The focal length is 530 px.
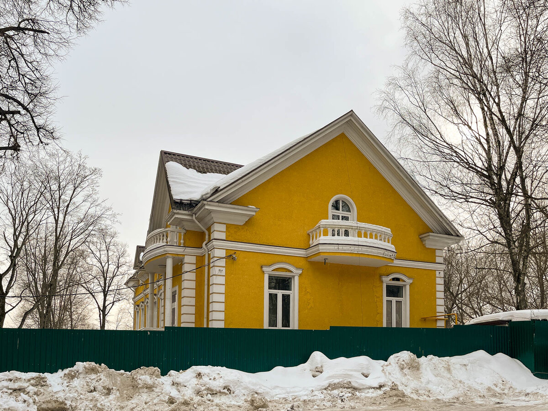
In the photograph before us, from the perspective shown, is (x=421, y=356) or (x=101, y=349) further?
(x=421, y=356)

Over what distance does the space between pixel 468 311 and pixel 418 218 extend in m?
21.7

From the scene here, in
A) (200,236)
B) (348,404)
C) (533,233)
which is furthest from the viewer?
(200,236)

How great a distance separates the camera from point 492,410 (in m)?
11.1

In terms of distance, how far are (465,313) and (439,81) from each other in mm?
19819

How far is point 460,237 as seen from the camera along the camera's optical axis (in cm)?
2150

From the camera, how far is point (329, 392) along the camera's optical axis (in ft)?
41.0

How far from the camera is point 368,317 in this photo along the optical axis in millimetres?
18984

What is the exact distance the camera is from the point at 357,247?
1739cm

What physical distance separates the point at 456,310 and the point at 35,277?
28.3 meters

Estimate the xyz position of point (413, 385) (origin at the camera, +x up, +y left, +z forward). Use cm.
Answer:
(-464, -360, 1354)

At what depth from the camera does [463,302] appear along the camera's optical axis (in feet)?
115

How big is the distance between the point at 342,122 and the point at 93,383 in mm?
12751

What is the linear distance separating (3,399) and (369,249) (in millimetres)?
11457

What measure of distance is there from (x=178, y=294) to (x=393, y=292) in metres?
8.10

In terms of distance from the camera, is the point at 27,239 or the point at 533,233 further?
the point at 27,239

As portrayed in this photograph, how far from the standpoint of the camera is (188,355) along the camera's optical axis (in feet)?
43.5

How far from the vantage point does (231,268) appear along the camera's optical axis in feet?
55.7

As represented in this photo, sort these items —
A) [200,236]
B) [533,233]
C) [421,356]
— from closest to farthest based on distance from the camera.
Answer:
[533,233] → [421,356] → [200,236]

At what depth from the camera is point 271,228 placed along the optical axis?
1797 cm

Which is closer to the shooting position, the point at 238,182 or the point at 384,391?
the point at 384,391

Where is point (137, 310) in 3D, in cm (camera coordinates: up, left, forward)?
(-642, 831, 3206)

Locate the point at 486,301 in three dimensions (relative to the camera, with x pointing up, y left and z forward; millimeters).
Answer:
(-5842, -12919, 31969)
